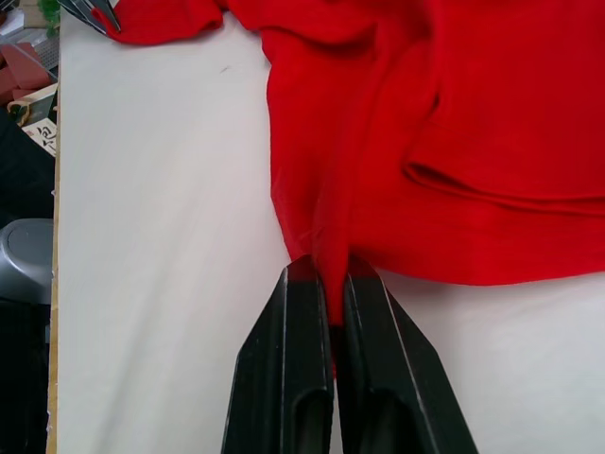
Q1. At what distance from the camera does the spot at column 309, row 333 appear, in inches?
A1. 2.5in.

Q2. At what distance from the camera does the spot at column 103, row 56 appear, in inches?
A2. 11.7in.

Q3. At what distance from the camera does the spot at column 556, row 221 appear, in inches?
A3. 4.4in.

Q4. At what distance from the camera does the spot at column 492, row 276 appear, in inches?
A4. 4.1in.

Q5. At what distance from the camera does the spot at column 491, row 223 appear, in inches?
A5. 4.5in.

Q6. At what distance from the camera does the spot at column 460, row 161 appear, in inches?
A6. 5.1in.

